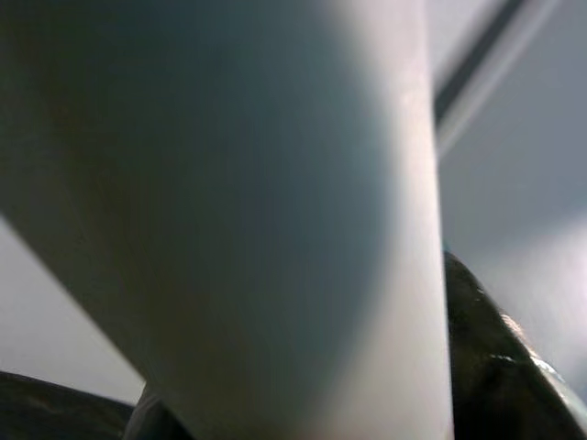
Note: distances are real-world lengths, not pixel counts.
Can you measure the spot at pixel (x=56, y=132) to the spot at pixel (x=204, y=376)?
3.0 inches
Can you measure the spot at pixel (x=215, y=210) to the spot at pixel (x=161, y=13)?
1.7 inches
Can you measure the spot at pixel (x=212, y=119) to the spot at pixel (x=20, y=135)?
2.5 inches
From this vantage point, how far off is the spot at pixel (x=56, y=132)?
3.9 inches
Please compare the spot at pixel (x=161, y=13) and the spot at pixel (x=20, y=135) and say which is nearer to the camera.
The spot at pixel (x=161, y=13)
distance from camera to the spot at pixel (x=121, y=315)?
2.4 inches
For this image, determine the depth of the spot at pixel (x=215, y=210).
3.6 inches
